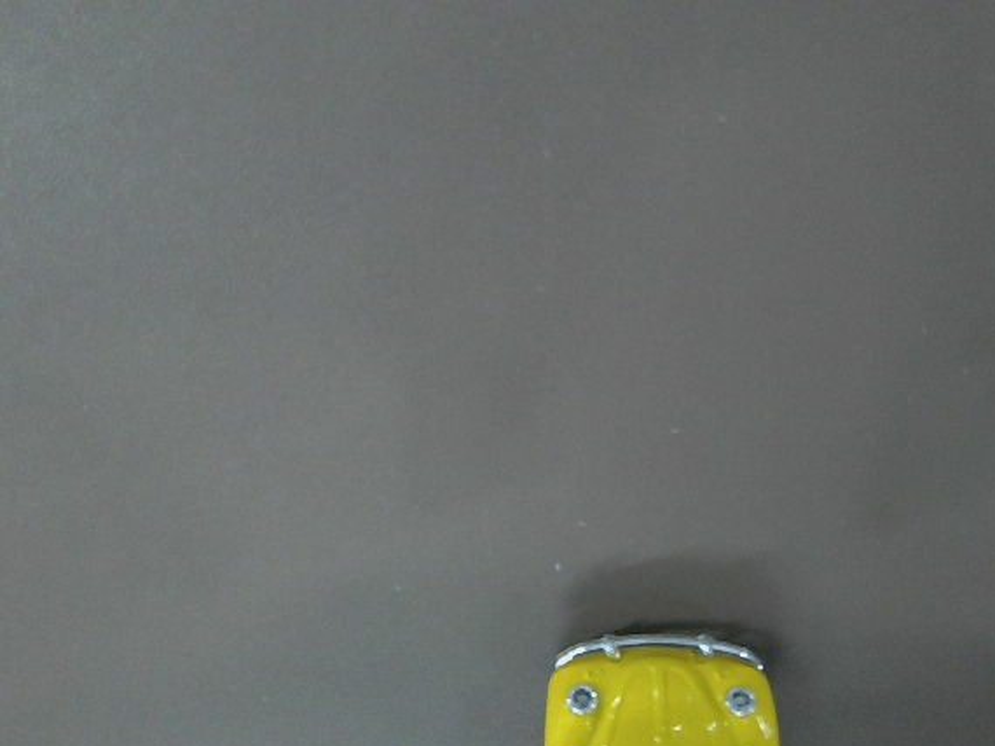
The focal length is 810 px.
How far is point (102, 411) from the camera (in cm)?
16.6
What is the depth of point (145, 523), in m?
0.174
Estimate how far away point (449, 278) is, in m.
0.156
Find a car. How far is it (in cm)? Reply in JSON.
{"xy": [660, 732], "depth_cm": 16.2}
